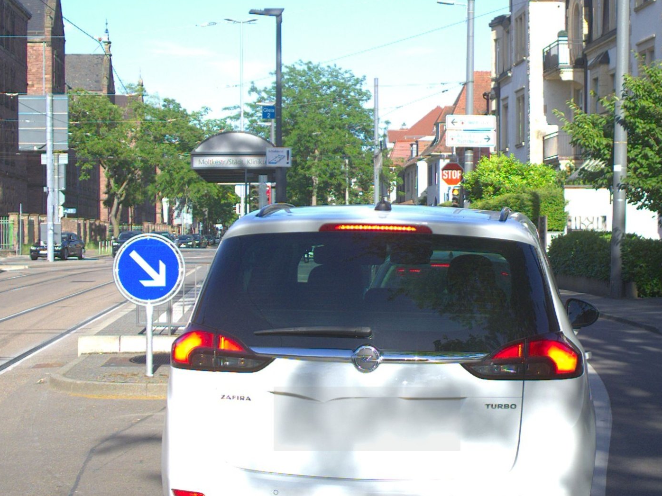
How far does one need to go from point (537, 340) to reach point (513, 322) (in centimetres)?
12

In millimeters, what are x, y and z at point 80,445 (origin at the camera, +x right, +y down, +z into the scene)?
(-1765, 1382, 11472)

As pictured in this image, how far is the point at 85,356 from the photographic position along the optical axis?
19.0m

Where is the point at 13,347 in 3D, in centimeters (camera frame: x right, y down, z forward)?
(-402, 125, 2061)

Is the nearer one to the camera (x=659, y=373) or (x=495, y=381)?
(x=495, y=381)

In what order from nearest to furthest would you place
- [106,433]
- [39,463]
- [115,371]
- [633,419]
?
1. [39,463]
2. [106,433]
3. [633,419]
4. [115,371]

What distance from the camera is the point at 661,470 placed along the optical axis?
10.9 m

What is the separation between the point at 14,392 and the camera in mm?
15110

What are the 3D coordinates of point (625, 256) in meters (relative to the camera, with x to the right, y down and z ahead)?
(6.44, 0.19, 35.47)

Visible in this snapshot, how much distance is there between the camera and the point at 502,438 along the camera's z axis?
624 centimetres

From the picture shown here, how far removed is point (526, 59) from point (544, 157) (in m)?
6.05

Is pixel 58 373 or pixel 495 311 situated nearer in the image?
pixel 495 311

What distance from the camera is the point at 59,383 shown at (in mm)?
15435

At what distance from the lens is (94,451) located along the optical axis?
11185 millimetres

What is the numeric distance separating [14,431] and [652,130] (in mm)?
24143

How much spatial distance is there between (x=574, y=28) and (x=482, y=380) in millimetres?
62028

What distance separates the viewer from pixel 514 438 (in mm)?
6233

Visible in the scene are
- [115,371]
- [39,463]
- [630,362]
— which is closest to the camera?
[39,463]

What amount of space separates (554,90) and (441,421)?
202 ft

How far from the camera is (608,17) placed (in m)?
62.4

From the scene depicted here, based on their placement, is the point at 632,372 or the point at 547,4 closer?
the point at 632,372

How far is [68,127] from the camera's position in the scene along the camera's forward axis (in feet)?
230

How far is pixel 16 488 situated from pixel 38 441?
2.04m
